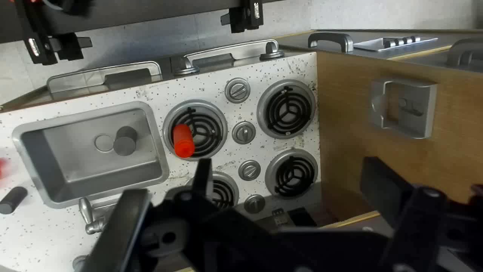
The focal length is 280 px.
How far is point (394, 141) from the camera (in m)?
0.417
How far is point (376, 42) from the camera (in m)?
0.598
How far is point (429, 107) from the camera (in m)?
0.338
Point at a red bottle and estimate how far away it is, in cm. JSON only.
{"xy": [183, 140], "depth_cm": 46.8}
